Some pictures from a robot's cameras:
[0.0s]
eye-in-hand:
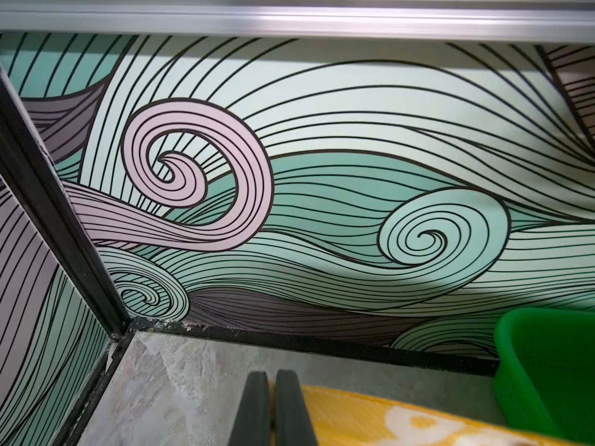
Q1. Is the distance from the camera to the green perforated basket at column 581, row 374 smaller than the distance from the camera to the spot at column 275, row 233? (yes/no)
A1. No.

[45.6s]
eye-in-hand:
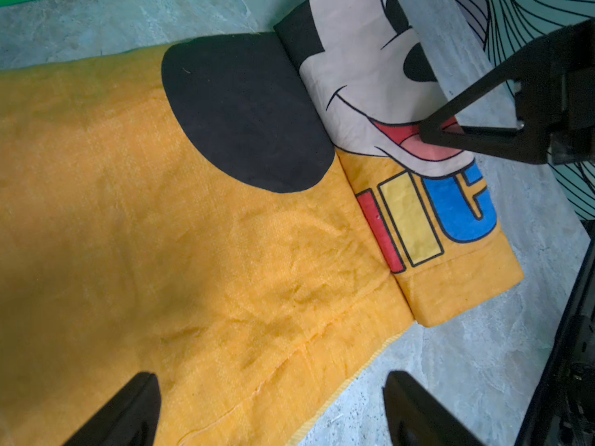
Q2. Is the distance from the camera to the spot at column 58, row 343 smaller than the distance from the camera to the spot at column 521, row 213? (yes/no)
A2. Yes.

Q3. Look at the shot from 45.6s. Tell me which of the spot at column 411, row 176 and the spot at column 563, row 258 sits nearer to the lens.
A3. The spot at column 411, row 176.

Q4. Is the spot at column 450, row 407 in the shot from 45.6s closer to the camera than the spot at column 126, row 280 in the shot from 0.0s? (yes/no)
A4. Yes.

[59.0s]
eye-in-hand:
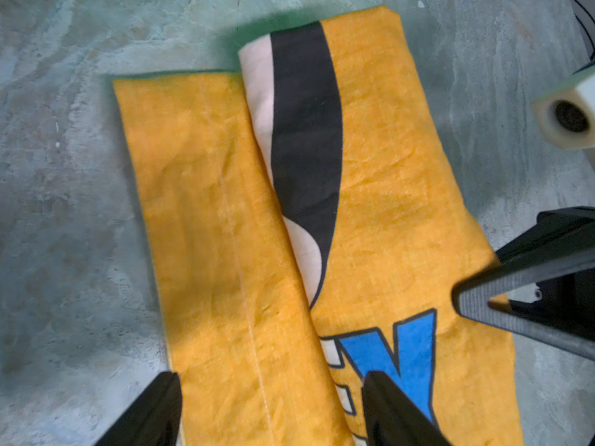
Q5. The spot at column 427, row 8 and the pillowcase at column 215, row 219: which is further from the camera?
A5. The spot at column 427, row 8.

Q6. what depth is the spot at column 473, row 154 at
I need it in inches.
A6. Around 10.9 inches.

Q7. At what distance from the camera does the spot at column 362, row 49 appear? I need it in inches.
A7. Around 5.5 inches.

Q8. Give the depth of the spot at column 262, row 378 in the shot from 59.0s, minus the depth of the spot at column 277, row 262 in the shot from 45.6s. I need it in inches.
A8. -1.9 inches.

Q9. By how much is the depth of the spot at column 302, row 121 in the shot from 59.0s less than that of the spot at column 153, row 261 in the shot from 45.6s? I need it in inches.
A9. 1.0 inches.

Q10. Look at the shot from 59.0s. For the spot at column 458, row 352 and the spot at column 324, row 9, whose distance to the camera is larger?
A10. The spot at column 324, row 9.

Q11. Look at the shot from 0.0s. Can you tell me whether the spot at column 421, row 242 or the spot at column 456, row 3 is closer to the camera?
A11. The spot at column 456, row 3.

